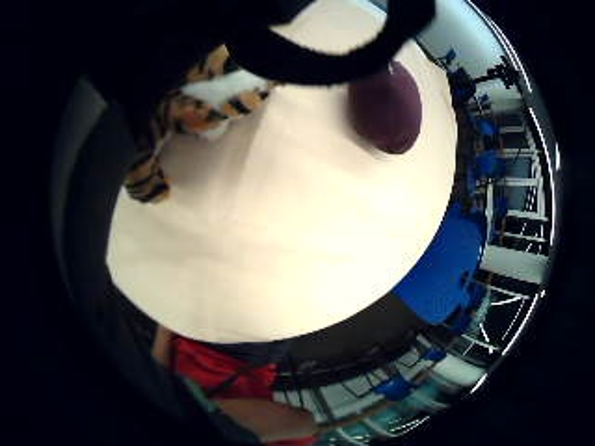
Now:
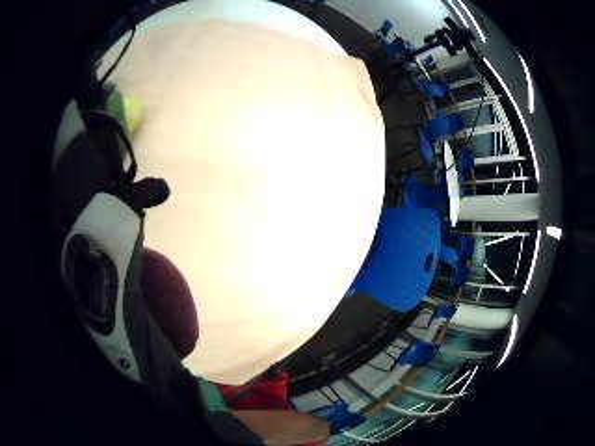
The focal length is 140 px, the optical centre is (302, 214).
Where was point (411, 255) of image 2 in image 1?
[452, 265]
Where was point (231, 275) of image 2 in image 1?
[339, 176]
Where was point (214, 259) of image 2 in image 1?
[331, 147]
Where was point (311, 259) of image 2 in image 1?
[404, 205]
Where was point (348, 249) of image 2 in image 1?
[425, 218]
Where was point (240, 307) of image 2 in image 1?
[328, 227]
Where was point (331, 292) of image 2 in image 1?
[403, 259]
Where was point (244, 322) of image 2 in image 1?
[318, 255]
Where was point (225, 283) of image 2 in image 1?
[329, 182]
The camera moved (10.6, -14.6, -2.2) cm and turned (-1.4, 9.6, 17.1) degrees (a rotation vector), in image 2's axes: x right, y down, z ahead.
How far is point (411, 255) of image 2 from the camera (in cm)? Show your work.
Match in image 1: (452, 265)
Lens distortion: too large to triangulate
Depth by eye ≈ 45.9 cm
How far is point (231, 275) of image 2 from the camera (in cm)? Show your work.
Match in image 1: (339, 176)
Lens distortion: too large to triangulate
Depth by eye ≈ 18.3 cm
